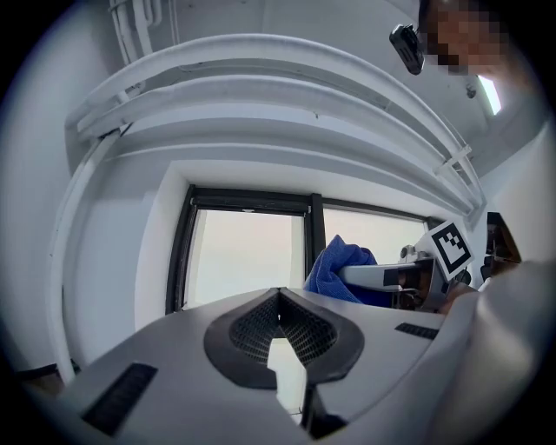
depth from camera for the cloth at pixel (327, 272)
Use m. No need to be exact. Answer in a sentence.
The depth of the cloth at pixel (327, 272) is 0.14 meters.

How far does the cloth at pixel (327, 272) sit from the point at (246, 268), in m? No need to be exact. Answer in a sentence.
From the point at (246, 268) to the cloth at pixel (327, 272) it is 0.78 meters.

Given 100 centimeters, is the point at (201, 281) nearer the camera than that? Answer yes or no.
Yes

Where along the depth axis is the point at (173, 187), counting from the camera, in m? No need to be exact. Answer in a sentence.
In this image, the depth of the point at (173, 187) is roughly 0.65 meters.

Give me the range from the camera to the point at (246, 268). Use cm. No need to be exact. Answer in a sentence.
The z-distance from the camera to the point at (246, 268) is 83 centimeters.

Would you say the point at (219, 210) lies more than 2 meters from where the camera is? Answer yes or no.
No

